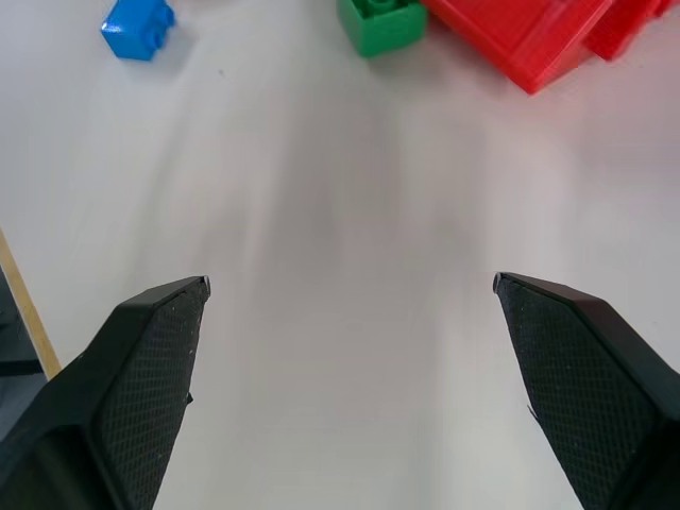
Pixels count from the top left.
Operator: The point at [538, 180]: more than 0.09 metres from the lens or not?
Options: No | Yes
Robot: Yes
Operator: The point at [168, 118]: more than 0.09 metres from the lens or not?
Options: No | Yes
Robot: Yes
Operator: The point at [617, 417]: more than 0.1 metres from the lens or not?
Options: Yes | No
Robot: No
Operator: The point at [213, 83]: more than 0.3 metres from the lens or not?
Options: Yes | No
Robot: No
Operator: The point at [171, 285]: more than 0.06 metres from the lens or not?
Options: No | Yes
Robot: Yes
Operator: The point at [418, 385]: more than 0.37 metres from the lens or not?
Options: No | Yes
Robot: No
